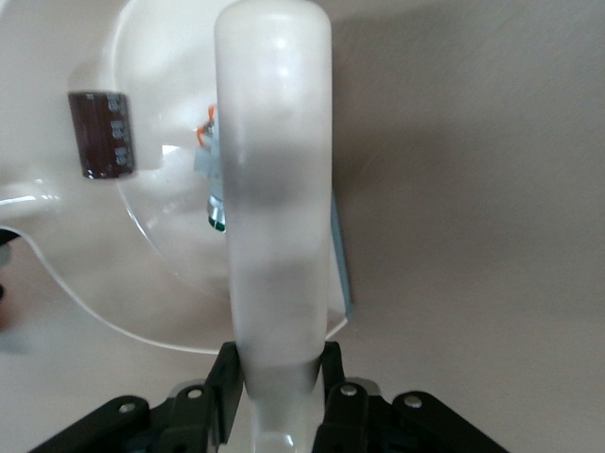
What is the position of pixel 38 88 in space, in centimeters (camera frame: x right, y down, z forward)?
(-19.3, -10.1, 26.2)

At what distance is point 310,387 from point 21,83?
0.967ft

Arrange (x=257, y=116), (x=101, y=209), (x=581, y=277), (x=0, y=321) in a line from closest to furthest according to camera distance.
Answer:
(x=257, y=116)
(x=581, y=277)
(x=101, y=209)
(x=0, y=321)

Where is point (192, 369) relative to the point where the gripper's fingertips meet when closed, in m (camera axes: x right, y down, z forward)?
(-0.086, 0.062, 0.149)

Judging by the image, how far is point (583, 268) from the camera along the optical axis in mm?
174

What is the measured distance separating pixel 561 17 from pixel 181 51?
0.614 feet

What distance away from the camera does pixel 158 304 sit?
0.28 meters

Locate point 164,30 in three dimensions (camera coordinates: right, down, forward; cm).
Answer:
(-8.2, -11.5, 21.1)

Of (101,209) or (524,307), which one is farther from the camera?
(101,209)

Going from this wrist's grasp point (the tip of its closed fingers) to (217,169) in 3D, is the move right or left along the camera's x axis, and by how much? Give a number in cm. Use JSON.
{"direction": "left", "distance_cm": 4.3}

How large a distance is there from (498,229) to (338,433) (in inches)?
5.42

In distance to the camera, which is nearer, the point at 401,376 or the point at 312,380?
the point at 312,380

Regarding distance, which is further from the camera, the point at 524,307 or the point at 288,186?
the point at 524,307

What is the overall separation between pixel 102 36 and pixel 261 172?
184 mm

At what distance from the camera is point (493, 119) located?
16.6 cm

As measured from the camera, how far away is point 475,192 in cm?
18.0

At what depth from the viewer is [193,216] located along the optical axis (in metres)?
0.25

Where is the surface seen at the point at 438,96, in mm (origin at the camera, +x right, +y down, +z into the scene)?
(63, -62, 171)

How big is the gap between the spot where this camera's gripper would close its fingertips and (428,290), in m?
0.10

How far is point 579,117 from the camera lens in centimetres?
15.4

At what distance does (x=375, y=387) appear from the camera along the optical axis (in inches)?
4.96

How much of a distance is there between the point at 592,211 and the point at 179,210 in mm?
237

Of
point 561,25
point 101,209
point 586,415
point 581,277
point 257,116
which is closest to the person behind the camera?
point 257,116

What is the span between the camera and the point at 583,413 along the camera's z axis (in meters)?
0.20

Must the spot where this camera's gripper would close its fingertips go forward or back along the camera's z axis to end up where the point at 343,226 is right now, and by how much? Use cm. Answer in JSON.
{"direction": "forward", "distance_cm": 4.9}

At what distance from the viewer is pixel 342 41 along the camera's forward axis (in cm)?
17.8

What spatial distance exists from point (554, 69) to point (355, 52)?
8.6cm
